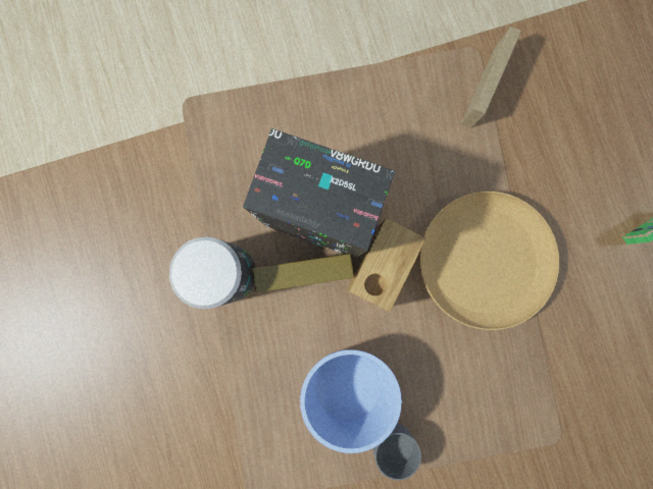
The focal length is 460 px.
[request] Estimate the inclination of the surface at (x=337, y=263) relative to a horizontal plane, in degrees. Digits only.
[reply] 0
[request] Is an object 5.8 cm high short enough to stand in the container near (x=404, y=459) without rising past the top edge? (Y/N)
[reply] N
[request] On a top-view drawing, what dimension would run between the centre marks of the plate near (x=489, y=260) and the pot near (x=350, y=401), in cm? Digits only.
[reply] 23.1
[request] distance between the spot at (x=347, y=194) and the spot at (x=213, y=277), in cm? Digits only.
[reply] 16.5
